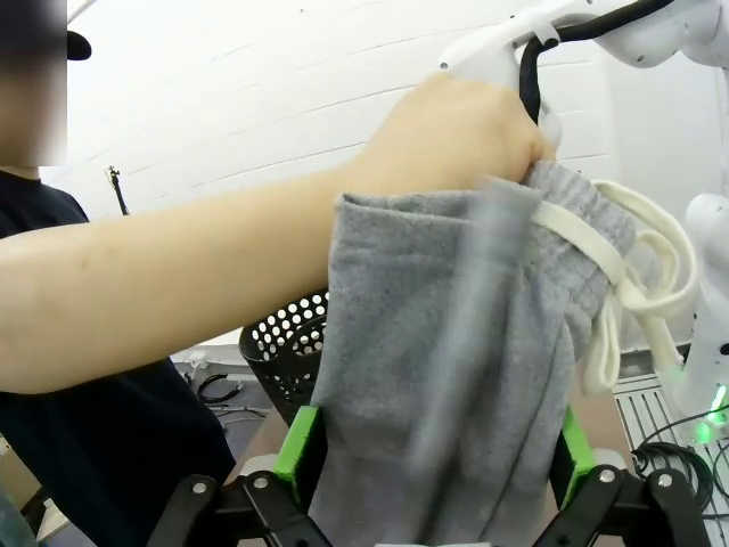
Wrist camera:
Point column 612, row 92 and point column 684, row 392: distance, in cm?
Best guess: 123.6 centimetres.
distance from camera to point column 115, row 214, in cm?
It's about 209.3 centimetres away.
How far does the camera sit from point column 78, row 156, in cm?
That's 199.2 centimetres.
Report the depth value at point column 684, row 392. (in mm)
About 564 millimetres.
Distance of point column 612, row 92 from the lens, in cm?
128.2 centimetres or so.
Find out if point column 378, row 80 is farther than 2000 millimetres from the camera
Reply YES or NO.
NO
